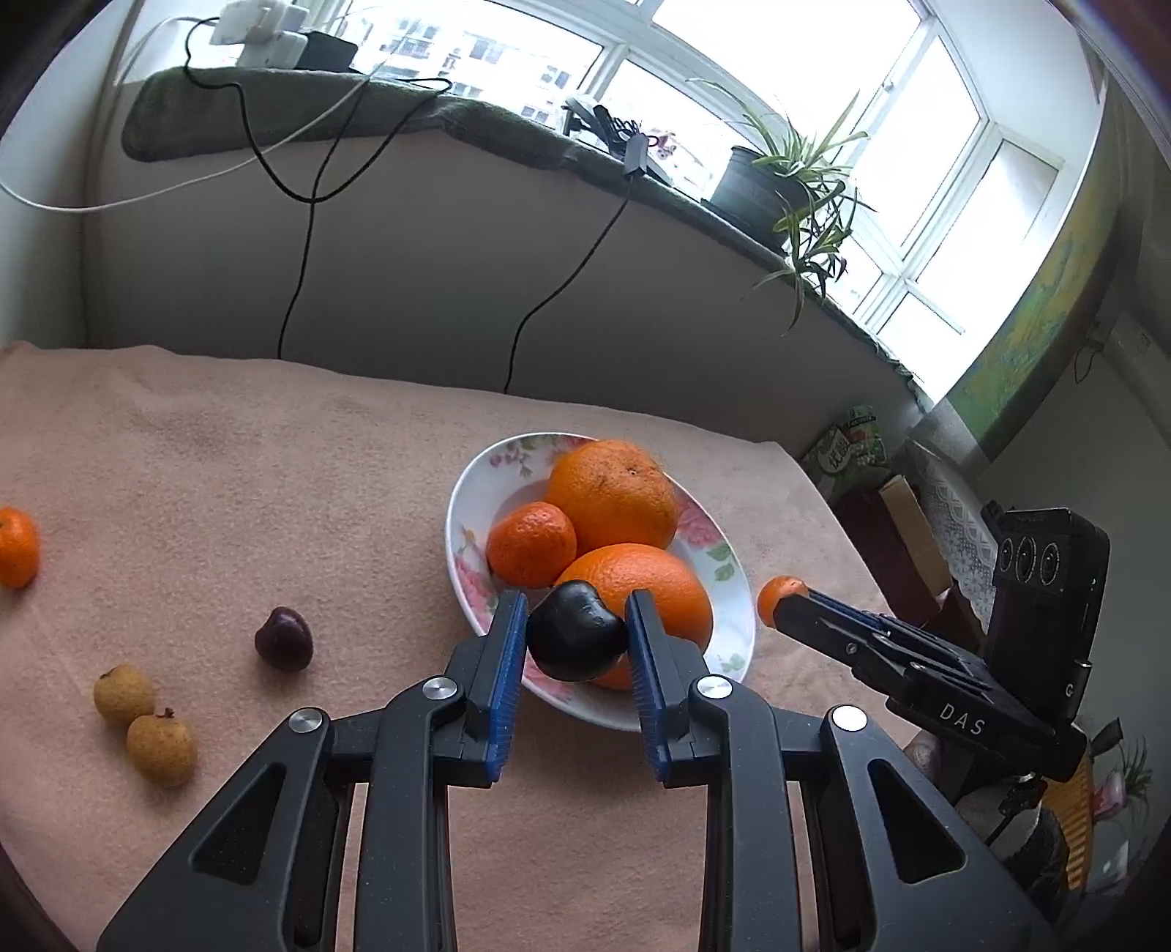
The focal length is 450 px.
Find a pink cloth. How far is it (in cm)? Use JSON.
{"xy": [220, 468], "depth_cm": 17.6}
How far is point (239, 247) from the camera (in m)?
0.26
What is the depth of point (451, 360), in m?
0.43
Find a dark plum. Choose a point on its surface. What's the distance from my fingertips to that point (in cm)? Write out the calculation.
Where the fingertips would meet: pixel (575, 604), depth ~ 13.1 cm
Dark plum: pixel (574, 640), depth ~ 10.9 cm
Ahead = object depth - fingertip depth = 10.9 - 13.1 = -2.2 cm
Right of the fingertips ~ 0.0 cm
Down from the fingertips ~ 0.4 cm
Total distance = sqrt(ahead**2 + right**2 + down**2) = sqrt((-2.2)**2 + 0.0**2 + 0.4**2) = 2.2 cm
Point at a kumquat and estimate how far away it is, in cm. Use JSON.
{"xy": [776, 595], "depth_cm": 17.8}
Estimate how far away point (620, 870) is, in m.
0.13
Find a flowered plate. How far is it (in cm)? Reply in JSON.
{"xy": [468, 505], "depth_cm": 20.8}
